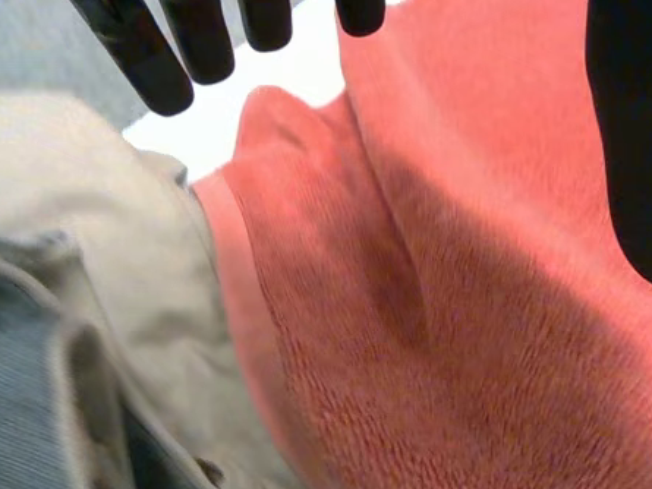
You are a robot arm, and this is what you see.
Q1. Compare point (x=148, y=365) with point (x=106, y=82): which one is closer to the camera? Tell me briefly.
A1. Of point (x=148, y=365) and point (x=106, y=82), the shallower in depth is point (x=148, y=365).

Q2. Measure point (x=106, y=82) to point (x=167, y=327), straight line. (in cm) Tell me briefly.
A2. Going straight from point (x=106, y=82) to point (x=167, y=327) covers 42.7 centimeters.

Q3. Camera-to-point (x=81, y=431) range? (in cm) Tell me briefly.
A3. The distance between the lens and point (x=81, y=431) is 11.3 centimeters.

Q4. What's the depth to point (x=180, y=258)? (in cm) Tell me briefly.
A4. Looking through the camera, point (x=180, y=258) is about 23.1 centimeters away.

